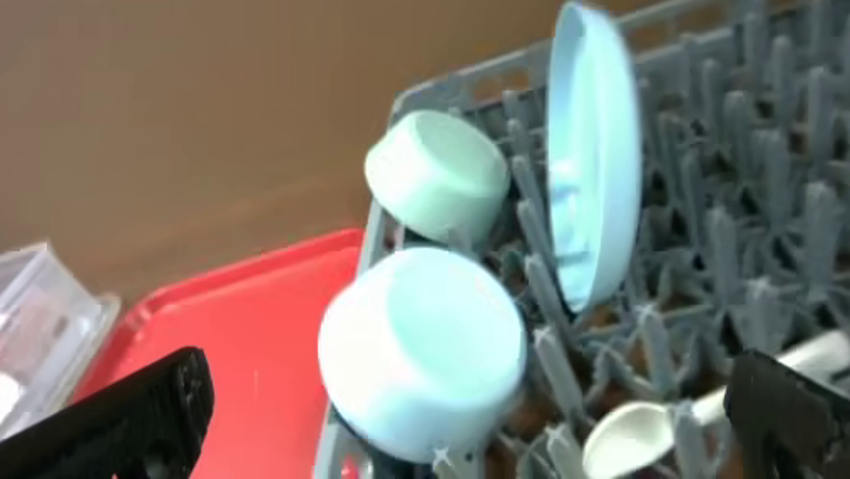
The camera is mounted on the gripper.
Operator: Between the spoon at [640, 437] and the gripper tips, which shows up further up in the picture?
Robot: The gripper tips are further up in the picture.
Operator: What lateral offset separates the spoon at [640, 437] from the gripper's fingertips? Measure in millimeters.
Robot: Roughly 82 millimeters to the right for the spoon at [640, 437].
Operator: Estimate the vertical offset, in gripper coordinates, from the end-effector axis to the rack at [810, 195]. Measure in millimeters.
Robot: The up/down move of the end effector in its own frame that lines it up with the rack at [810, 195] is 60 millimeters down.
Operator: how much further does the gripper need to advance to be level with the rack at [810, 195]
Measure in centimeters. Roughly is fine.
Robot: 19 centimeters in the pointing direction.
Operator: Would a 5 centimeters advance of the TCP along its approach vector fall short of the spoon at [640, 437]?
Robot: Yes.
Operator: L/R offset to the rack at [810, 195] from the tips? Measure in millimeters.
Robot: From here, 184 millimeters to the right.
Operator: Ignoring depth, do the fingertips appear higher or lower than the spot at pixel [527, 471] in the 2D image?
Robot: The fingertips are higher in the 2D image.
